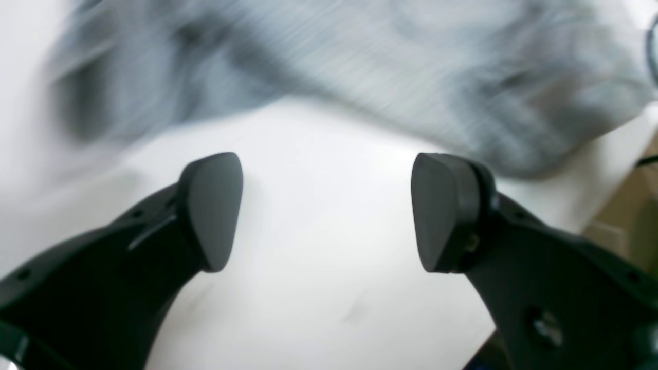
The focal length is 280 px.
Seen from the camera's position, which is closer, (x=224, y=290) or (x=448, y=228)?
(x=448, y=228)

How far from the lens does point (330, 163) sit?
0.217m

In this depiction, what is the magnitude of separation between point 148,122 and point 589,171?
0.402 meters

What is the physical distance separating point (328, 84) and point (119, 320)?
0.204 metres

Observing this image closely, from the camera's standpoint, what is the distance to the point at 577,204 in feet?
0.903

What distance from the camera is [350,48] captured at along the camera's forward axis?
9.15 inches

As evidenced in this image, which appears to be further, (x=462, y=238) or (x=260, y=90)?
(x=260, y=90)

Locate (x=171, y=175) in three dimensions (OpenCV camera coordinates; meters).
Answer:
(-0.109, -0.008, 0.187)

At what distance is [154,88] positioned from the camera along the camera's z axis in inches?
7.58

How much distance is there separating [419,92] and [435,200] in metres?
0.185

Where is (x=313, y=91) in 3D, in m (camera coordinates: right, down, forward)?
(-0.016, -0.076, 0.221)

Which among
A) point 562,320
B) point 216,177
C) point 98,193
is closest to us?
point 562,320

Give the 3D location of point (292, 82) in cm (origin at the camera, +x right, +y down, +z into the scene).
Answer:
(-3.3, -8.2, 21.8)

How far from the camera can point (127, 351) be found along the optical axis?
0.203 feet

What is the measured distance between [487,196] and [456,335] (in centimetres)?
19.6

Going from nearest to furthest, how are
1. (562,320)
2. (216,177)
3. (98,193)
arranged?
(562,320) → (216,177) → (98,193)

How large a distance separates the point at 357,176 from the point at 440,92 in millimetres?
111

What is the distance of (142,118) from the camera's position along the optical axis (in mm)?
188

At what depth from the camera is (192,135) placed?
19.3 centimetres

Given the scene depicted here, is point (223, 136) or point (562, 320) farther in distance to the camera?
point (223, 136)

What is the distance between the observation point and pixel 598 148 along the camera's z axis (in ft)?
0.953

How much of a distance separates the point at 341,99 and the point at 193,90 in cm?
11.0

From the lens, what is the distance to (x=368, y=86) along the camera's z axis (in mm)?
232
